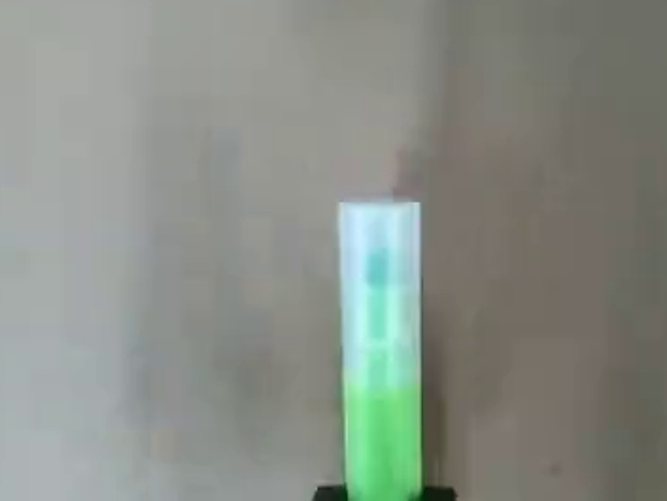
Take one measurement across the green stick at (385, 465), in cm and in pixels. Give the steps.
Physical span ≈ 1.6 cm
Opposite edges: (344, 466), (422, 465)
Apparent span = sqrt((422 - 344)^2 + (466 - 465)^2) = 78 px
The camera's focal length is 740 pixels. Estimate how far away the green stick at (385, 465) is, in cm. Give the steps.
Distance from the camera = focal length * physical span / apparent span = 740 * 1.6 / 78 = 15.2 cm
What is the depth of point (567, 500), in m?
0.20
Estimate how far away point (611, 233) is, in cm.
18.9
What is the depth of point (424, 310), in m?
0.19
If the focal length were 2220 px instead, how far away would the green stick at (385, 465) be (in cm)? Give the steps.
Distance from the camera = focal length * physical span / apparent span = 2220 * 1.6 / 78 = 45.5 cm
